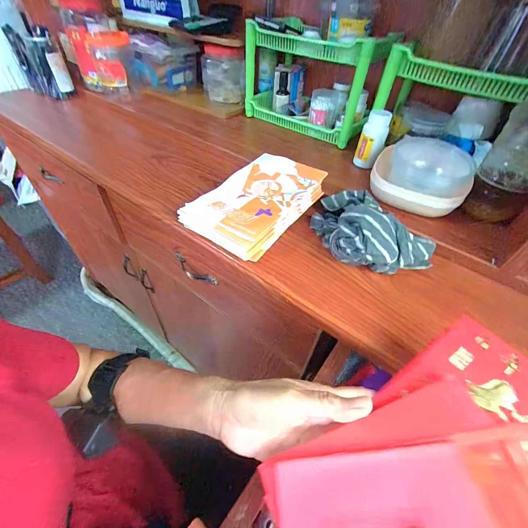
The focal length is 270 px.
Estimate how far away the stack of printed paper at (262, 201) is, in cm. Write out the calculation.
Edges: (177, 218), (327, 173)
Physical span: about 24.3 cm
Span in the image = sqrt((327 - 177)^2 + (218 - 173)^2) = 157 px
Depth = focal length * physical span / span in the image = 270 * 24.3 / 157 = 41.8 cm
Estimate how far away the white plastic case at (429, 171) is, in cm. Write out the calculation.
Edges: (369, 177), (474, 177)
Physical span: about 16.2 cm
Span in the image = 474 - 369 = 105 px
Depth = focal length * physical span / span in the image = 270 * 16.2 / 105 = 41.7 cm
